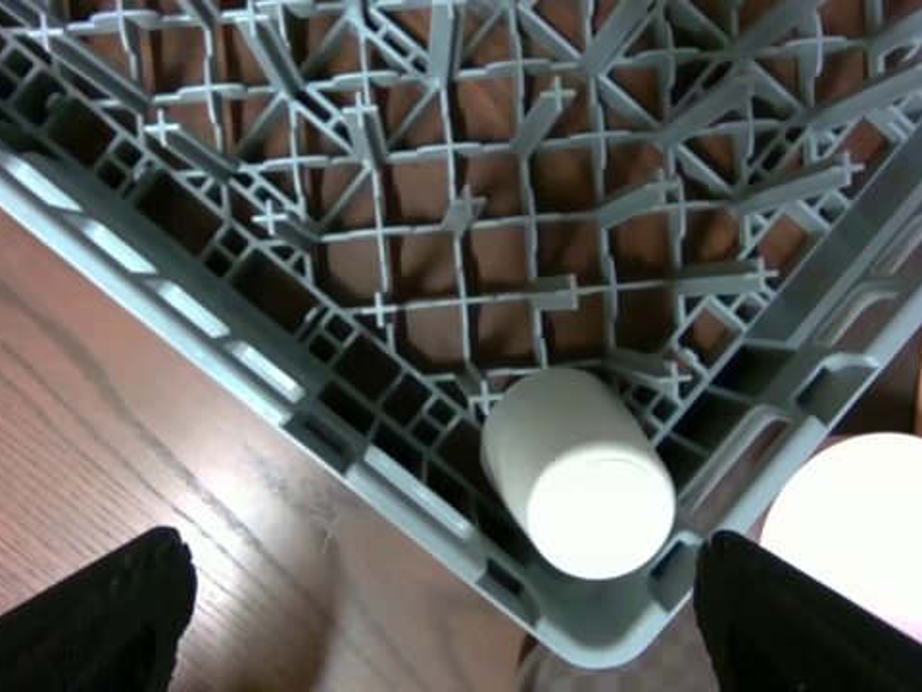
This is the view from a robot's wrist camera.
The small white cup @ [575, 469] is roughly 6.0cm across.
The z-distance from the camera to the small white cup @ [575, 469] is 23.1cm.
